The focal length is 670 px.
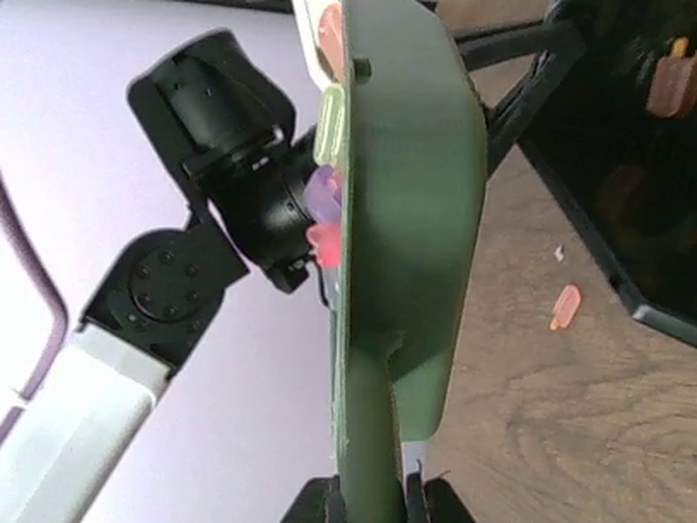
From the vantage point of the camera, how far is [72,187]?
27.75 inches

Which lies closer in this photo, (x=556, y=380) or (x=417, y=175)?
(x=417, y=175)

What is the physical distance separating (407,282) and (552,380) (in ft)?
1.16

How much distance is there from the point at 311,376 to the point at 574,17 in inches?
20.33

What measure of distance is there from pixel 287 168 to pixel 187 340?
10.5 cm

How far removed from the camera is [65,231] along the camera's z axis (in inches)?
27.52

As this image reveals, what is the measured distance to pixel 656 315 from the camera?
0.715 ft

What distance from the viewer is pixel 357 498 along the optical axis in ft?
0.28

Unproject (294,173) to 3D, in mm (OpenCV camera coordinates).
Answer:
(-28, -46, 354)

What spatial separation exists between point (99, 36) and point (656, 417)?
66.3cm

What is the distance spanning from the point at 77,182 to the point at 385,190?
0.67 meters

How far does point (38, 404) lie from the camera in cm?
34.2

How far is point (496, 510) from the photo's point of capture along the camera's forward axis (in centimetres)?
51.5

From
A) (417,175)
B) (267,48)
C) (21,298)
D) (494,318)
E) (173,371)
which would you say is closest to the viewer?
(417,175)

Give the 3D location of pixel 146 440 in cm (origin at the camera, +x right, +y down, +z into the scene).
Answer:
(-21.1, 18.6, 69.4)

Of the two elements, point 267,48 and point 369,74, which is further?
point 267,48

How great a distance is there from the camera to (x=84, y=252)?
70.0cm

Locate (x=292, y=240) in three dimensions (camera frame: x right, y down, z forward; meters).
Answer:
(-0.030, -0.011, 0.364)

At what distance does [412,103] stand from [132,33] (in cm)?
70.4

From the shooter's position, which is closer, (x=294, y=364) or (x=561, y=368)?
(x=561, y=368)

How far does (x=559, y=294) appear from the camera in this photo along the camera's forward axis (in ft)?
1.43

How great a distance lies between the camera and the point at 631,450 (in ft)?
1.15

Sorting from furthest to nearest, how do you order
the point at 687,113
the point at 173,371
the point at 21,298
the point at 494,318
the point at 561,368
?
the point at 21,298
the point at 494,318
the point at 561,368
the point at 173,371
the point at 687,113
